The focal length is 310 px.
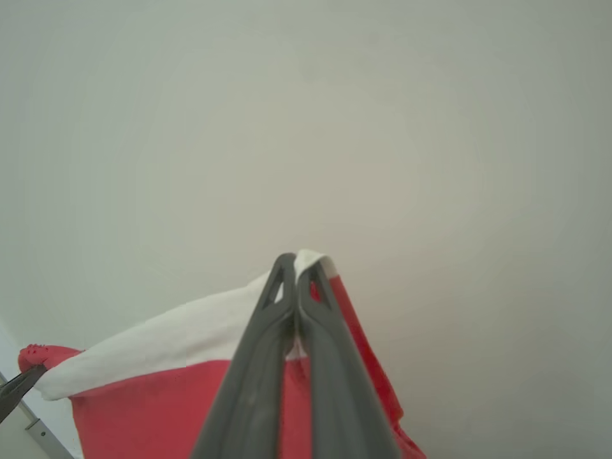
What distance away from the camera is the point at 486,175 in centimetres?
24.1

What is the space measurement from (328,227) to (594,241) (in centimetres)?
20.8

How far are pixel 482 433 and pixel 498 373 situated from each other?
0.082m

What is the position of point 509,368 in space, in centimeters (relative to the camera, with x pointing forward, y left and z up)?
(28.4, -18.8, -12.8)

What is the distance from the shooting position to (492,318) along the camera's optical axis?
0.274 meters

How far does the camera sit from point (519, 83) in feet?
0.845

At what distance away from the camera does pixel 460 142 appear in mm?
242

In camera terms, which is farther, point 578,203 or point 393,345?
point 393,345

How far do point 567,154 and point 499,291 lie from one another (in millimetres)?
121

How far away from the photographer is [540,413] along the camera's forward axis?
289mm

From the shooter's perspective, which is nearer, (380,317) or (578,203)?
(578,203)

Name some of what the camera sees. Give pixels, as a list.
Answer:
- garment (169,394)

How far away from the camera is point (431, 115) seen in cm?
25.0

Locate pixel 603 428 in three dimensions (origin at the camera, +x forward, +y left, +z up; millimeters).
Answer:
(274, -277, -185)

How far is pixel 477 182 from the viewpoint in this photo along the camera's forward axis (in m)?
0.244

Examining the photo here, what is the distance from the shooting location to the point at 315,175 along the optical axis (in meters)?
0.285

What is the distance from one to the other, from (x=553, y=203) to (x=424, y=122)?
11.5cm
